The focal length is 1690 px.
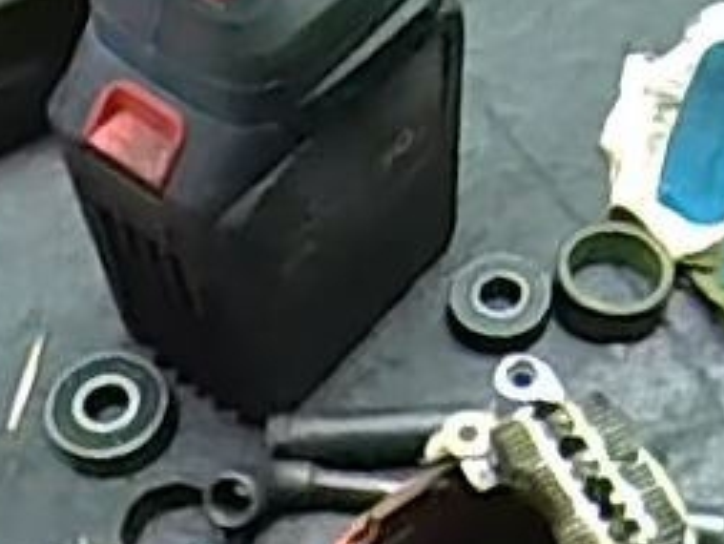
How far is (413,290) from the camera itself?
60.7cm

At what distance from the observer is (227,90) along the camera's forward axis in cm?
45.7

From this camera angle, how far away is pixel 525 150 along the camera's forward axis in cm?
64.5

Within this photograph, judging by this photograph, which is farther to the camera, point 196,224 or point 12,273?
point 12,273

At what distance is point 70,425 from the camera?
57.1 centimetres

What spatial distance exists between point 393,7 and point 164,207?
0.281 feet

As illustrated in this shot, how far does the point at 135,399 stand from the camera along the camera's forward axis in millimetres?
574

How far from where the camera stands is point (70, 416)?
0.574m

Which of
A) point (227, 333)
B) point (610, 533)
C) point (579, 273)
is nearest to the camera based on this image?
point (610, 533)

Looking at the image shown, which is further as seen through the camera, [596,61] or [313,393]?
[596,61]

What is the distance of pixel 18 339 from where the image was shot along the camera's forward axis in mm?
609

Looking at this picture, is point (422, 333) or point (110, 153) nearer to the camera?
point (110, 153)

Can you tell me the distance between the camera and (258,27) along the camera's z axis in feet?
1.482

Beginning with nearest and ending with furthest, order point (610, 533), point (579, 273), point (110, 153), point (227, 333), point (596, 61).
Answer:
point (610, 533), point (110, 153), point (227, 333), point (579, 273), point (596, 61)

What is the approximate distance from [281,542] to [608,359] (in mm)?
128

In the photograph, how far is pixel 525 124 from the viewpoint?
0.653m

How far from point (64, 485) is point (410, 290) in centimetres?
13.7

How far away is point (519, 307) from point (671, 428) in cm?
6.7

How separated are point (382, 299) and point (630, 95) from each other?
0.436 ft

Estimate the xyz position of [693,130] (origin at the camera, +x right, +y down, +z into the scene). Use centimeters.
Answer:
(12.4, -5.3, 62.5)

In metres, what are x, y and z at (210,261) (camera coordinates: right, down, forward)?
(-0.044, -0.003, 0.497)

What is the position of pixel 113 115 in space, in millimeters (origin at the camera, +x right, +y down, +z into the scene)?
(-69, -44, 481)

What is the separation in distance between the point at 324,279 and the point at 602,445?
12.7cm
